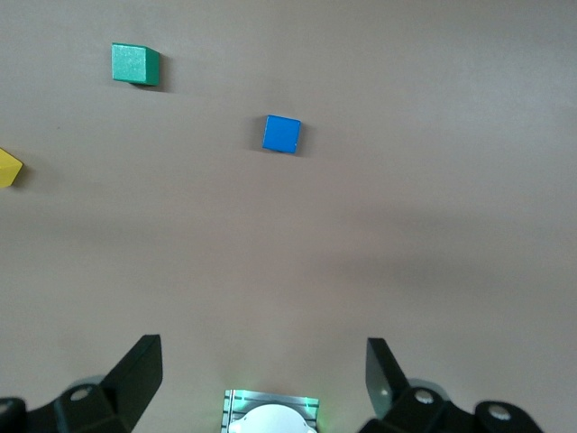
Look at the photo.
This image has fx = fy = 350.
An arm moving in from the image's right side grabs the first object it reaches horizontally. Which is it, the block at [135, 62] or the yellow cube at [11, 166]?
The block

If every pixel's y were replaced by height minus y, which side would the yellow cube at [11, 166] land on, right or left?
Left

